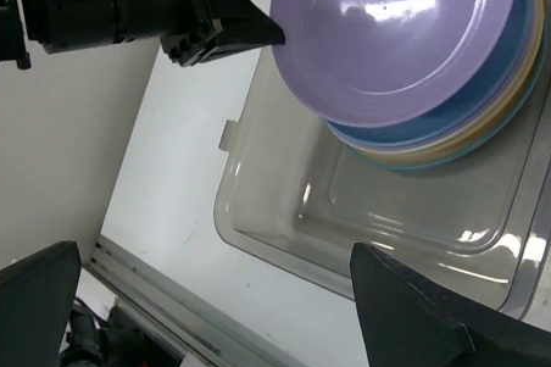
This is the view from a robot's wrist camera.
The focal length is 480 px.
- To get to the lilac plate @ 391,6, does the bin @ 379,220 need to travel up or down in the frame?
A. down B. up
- B. up
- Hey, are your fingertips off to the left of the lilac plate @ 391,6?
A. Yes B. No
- A. Yes
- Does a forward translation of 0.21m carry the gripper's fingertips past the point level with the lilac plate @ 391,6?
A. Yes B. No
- B. No
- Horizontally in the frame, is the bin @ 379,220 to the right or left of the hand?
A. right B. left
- A. right
